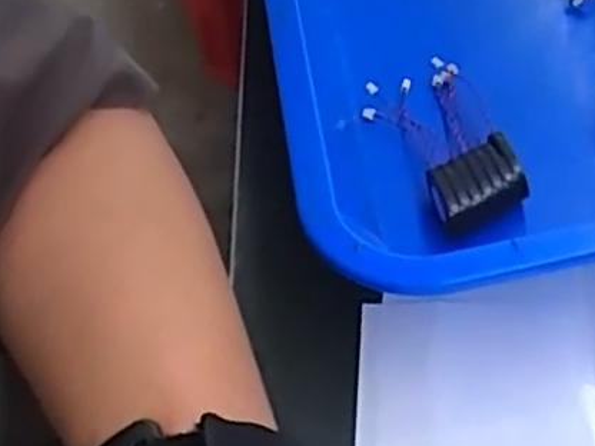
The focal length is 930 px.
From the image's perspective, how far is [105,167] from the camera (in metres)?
0.315

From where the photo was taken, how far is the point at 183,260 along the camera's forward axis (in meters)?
0.304

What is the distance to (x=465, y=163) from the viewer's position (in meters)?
0.345

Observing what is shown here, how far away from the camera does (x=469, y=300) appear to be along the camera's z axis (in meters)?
0.329

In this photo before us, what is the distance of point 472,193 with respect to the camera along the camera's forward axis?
331mm

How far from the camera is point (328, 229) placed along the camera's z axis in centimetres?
30.7

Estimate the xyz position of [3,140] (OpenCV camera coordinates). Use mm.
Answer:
(-87, -26, 298)

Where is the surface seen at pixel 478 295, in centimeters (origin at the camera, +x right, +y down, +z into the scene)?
(6.5, 2.5, 32.9)

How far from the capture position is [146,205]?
314mm

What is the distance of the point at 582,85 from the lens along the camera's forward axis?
1.269 ft

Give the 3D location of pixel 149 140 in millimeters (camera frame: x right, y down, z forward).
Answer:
(-50, -29, 333)

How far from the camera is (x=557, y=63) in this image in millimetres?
407
